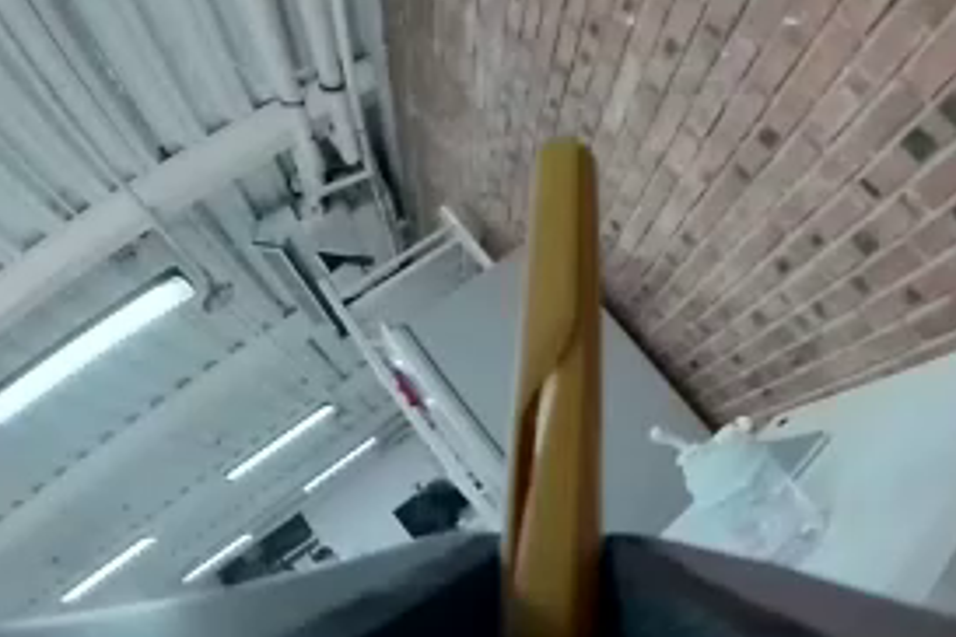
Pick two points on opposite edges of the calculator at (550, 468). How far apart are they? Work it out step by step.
Physical size: about 1.8 cm
Edge pixels: (512, 467), (599, 471)
Size in the image = sqrt((599 - 512)^2 + (471 - 467)^2) = 87 px
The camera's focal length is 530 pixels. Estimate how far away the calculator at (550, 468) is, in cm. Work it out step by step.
Depth = focal length * physical size / size in the image = 530 * 1.8 / 87 = 11.0 cm
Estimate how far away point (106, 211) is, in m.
1.80
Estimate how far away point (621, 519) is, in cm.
131.5
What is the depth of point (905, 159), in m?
0.68
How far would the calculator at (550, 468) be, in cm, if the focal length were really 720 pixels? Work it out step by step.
Depth = focal length * physical size / size in the image = 720 * 1.8 / 87 = 14.9 cm
